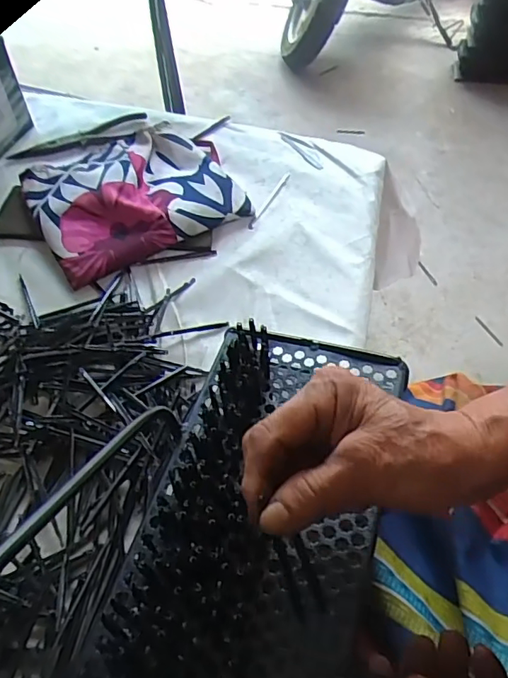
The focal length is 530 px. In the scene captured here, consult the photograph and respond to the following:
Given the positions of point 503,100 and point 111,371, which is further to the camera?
point 503,100

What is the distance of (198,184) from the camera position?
2.116 ft

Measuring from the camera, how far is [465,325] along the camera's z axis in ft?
4.14

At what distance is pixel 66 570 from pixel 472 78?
2300mm

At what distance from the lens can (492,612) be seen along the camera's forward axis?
0.36 meters

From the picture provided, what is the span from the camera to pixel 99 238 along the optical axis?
59.3cm

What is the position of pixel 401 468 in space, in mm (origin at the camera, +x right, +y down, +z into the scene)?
(67, 58, 242)

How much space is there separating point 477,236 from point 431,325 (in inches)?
14.14

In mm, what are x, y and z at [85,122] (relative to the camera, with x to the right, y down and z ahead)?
(-244, -315, 776)

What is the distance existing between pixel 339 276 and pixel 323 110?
1643 mm

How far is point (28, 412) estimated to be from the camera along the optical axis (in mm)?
478

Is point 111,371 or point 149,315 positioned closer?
point 111,371

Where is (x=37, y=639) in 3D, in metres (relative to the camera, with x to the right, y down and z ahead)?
(-0.149, 0.208, 0.369)

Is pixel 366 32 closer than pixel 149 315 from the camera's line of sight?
No

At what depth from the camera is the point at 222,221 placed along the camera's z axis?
0.62 m

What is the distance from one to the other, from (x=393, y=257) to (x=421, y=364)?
18.04 inches

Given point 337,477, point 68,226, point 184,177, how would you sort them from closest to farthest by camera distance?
point 337,477
point 68,226
point 184,177

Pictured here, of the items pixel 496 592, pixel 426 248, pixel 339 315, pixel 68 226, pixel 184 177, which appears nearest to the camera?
pixel 496 592

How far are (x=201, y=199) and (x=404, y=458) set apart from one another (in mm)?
464

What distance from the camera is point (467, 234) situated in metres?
1.45

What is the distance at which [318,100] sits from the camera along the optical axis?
215.5 cm

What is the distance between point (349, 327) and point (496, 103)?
1.87m

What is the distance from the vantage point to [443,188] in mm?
1623
